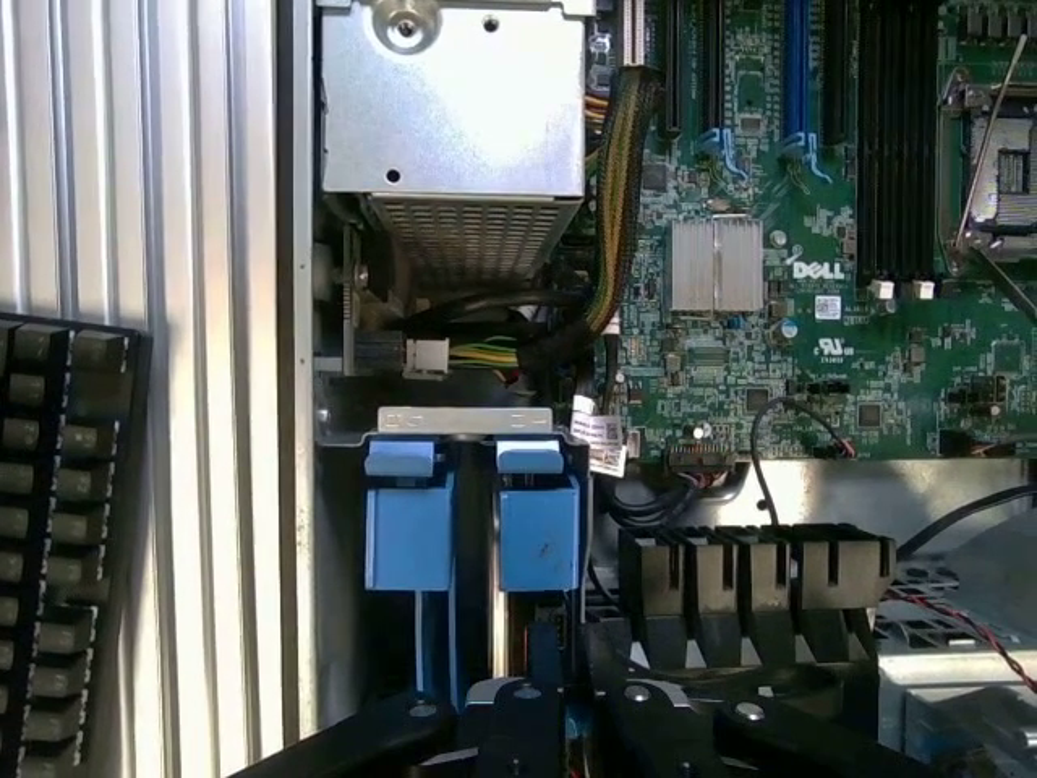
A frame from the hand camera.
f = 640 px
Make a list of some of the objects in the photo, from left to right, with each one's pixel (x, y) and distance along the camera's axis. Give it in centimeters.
1. black keyboard: [73, 396], 27.4 cm
2. black cable bundle: [451, 312], 21.9 cm
3. silver heatsink: [459, 125], 14.9 cm
4. black cable bundle: [613, 341], 24.8 cm
5. black cable bundle: [627, 120], 21.7 cm
6. black cable bundle: [657, 512], 29.7 cm
7. silver heatsink: [712, 265], 29.4 cm
8. black cable bundle: [846, 449], 29.6 cm
9. black cable bundle: [913, 545], 28.6 cm
10. green computer motherboard: [922, 357], 31.1 cm

